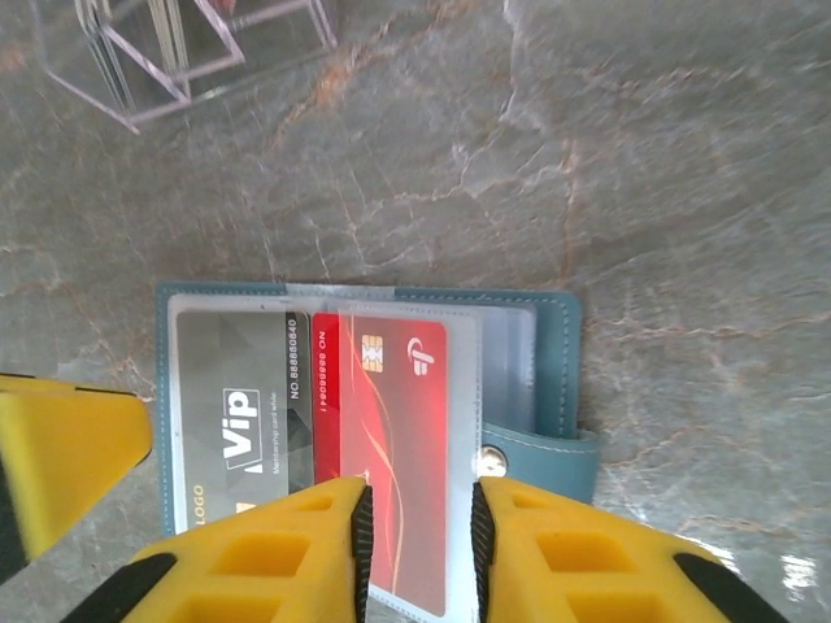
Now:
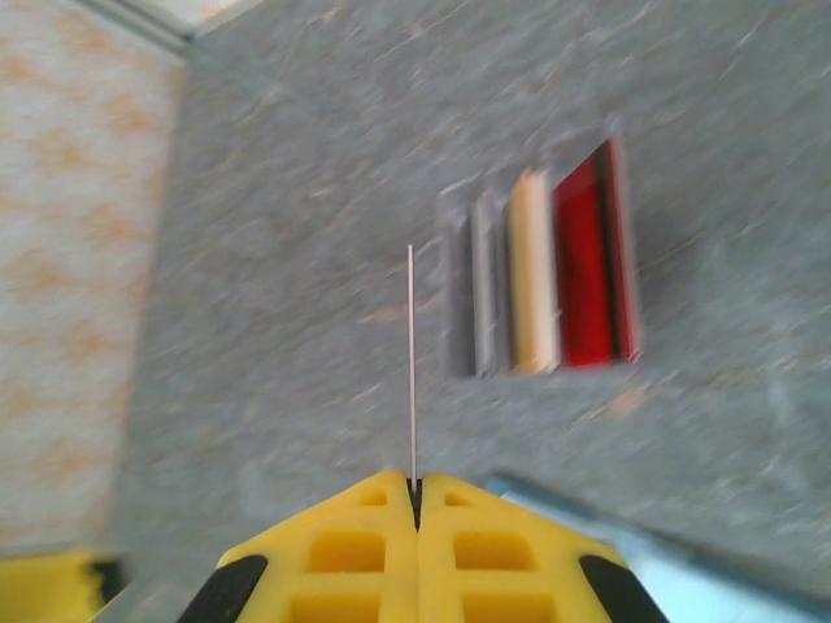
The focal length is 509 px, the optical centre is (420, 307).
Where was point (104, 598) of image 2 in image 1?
out of view
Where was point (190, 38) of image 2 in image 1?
out of view
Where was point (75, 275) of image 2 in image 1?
out of view
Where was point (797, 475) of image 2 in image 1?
[537, 108]
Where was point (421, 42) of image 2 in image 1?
out of view
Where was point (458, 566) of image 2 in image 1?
on the gripper
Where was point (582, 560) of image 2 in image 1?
on the gripper
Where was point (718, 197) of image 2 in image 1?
out of view
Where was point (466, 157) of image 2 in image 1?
out of view
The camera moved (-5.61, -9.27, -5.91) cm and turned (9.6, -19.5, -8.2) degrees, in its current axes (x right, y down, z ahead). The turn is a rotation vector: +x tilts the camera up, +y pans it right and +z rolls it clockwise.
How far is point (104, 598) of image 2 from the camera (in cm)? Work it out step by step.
Match in image 1: out of view, so can't triangulate
Depth by eye ≈ 23.0 cm
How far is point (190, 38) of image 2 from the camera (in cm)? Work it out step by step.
Match in image 1: out of view, so can't triangulate
Depth by eye ≈ 63.9 cm
